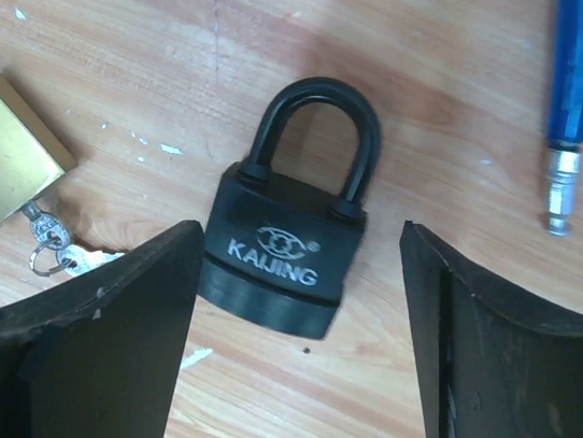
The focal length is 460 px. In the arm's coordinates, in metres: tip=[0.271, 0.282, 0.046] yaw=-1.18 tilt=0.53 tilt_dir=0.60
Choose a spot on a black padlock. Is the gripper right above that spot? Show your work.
Black padlock: at (286, 228)
Spot straight below the gripper: (297, 229)
Error right in the image ≈ -0.003 m
Error up in the image ≈ 0.000 m
Image right, in the arm's axes = (cos(yaw), sin(yaw)) = (cos(-1.18), sin(-1.18)) = (0.381, -0.925)
Image up, in the arm's axes = (-sin(yaw), cos(yaw)) = (0.925, 0.381)
Move = error right × image right + error up × image up = -0.003 × (0.381, -0.925) + 0.000 × (0.925, 0.381) = (-0.001, 0.003) m
Target = tip + move = (0.271, 0.282) + (-0.001, 0.003) = (0.270, 0.285) m
Length of the move = √((-0.001)² + 0.003²) = 0.003 m
Lined up (within 0.02 m)? 0.003 < 0.02, so yes
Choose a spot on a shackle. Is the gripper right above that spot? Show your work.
Shackle: at (324, 90)
Spot straight below the gripper: (297, 229)
Error right in the image ≈ 0.008 m
Error up in the image ≈ 0.043 m
Image right, in the arm's axes = (cos(yaw), sin(yaw)) = (cos(-1.18), sin(-1.18)) = (0.381, -0.925)
Image up, in the arm's axes = (-sin(yaw), cos(yaw)) = (0.925, 0.381)
Move = error right × image right + error up × image up = 0.008 × (0.381, -0.925) + 0.043 × (0.925, 0.381) = (0.043, 0.009) m
Target = tip + move = (0.271, 0.282) + (0.043, 0.009) = (0.314, 0.291) m
Length of the move = √(0.043² + 0.009²) = 0.044 m
Lined up (within 0.02 m)? 0.044 ≥ 0.02, so no
